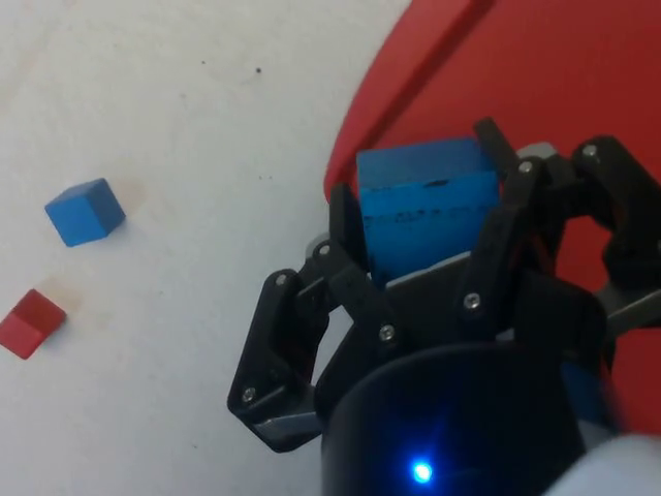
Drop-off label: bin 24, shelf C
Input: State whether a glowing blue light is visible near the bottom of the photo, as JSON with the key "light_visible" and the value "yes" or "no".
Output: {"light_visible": "yes"}
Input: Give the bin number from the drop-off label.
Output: Bin 24
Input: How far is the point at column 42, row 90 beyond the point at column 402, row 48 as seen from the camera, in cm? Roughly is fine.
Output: 5
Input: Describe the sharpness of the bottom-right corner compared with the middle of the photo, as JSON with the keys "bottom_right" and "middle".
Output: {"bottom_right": "blurry", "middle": "sharper"}
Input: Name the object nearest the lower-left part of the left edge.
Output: It is a small red cube.
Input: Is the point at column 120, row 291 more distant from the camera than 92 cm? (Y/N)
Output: N
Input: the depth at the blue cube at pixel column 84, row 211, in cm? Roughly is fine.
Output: 37
